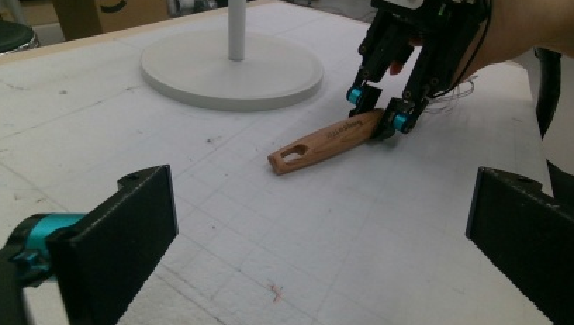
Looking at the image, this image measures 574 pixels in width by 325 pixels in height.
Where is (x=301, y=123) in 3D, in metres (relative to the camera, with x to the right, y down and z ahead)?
(0.014, -0.038, 0.291)

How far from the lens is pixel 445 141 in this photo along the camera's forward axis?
29.7 cm

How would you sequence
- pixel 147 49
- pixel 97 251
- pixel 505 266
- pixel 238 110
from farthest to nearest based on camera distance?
pixel 147 49 → pixel 238 110 → pixel 505 266 → pixel 97 251

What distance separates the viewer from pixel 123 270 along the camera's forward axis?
69 mm

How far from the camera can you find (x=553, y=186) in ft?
0.91

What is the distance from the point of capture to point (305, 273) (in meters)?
0.16

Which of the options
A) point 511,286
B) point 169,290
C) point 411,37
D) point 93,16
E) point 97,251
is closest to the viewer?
point 97,251

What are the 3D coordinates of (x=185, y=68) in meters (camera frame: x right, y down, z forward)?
(-0.109, -0.101, 0.324)

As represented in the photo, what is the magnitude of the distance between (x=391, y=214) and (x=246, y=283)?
0.11m

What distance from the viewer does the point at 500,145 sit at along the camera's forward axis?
303 mm

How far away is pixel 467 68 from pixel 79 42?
16.94 inches

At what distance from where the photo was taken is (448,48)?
0.23m

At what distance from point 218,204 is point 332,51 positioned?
0.36m

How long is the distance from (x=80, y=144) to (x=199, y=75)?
0.13m

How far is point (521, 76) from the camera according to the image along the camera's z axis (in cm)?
49.4

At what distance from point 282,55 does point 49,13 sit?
2397 mm

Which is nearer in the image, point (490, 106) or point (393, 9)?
point (393, 9)

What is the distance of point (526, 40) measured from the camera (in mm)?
250

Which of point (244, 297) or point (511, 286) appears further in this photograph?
point (511, 286)

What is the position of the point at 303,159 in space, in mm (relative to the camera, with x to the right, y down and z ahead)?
(12, -2, 231)

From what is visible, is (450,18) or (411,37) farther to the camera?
(411,37)

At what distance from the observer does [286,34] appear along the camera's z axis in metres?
0.51

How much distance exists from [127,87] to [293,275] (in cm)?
25.2
